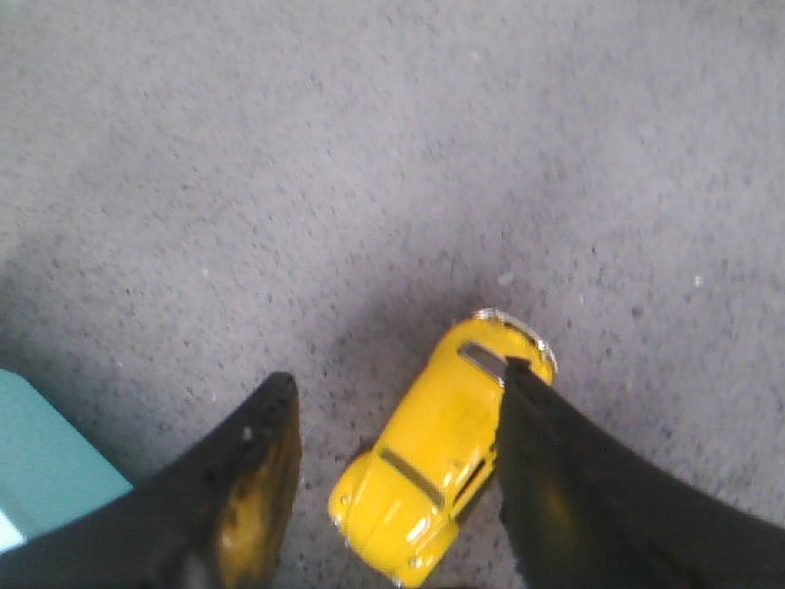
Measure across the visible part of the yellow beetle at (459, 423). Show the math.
True size ≈ 10.8 cm
Edge pixels: (362, 556), (529, 329)
Apparent size = √((529 - 362)² + (556 - 329)²) = 282 px
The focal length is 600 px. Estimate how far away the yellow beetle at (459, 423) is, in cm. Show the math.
Depth = focal length × true size / apparent size = 600 × 10.8 / 282 = 23.0 cm
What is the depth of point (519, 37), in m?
0.300
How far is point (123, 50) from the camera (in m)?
0.339
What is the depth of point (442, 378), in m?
0.225
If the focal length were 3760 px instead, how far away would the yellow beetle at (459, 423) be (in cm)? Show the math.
Depth = focal length × true size / apparent size = 3760 × 10.8 / 282 = 144.0 cm
